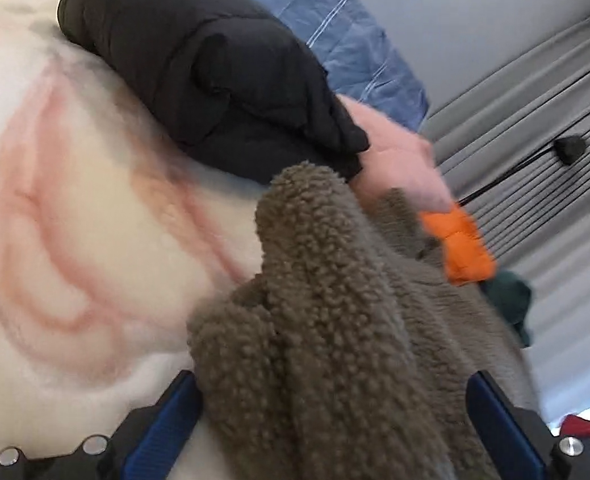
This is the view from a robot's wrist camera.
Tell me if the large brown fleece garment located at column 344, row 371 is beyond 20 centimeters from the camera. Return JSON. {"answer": false}
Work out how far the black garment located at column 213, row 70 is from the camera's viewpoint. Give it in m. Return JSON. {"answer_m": 0.185}
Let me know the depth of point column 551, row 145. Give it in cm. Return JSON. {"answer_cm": 126.7}
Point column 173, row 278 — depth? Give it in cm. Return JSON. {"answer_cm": 14.7}
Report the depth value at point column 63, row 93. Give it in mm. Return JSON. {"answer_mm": 168}
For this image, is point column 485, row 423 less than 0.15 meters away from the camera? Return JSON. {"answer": true}
